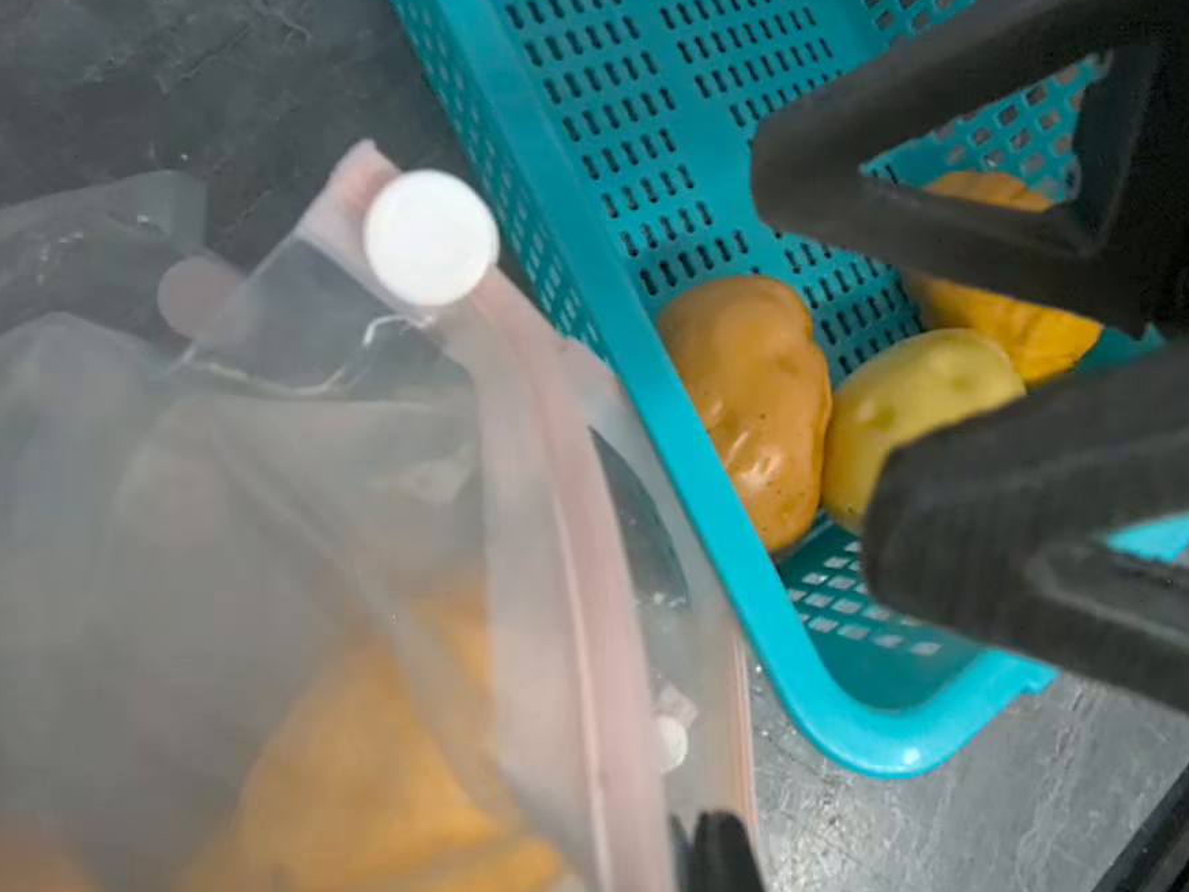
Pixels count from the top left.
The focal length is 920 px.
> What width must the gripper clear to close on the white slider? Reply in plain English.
Maybe 0.017 m.
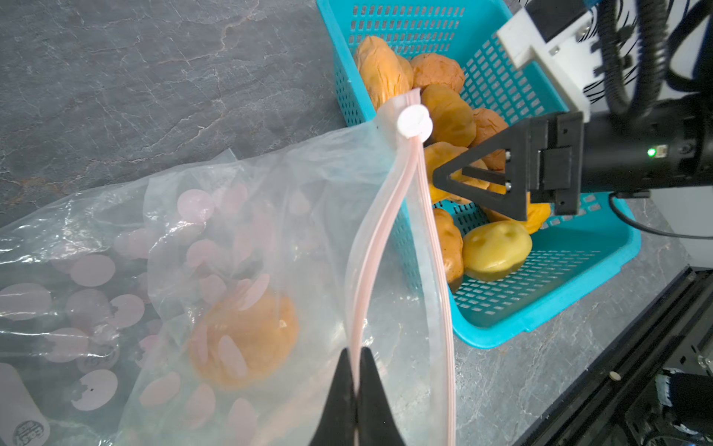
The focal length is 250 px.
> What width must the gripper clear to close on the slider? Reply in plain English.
Maybe 0.018 m.
